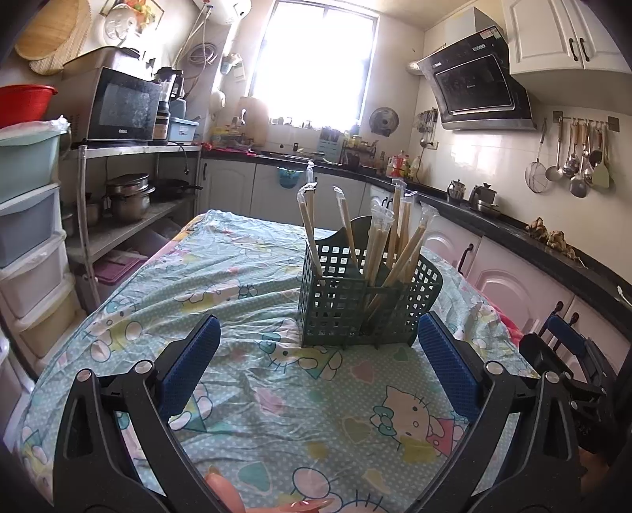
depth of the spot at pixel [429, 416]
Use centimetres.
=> 20 centimeters
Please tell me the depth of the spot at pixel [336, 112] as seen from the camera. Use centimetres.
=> 210 centimeters
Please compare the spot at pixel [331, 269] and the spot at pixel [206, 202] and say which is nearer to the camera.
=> the spot at pixel [331, 269]
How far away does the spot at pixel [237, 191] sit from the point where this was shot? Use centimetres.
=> 168 centimeters
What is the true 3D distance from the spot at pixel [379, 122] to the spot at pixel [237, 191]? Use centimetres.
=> 149 centimeters
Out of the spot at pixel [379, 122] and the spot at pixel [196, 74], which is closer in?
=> the spot at pixel [196, 74]
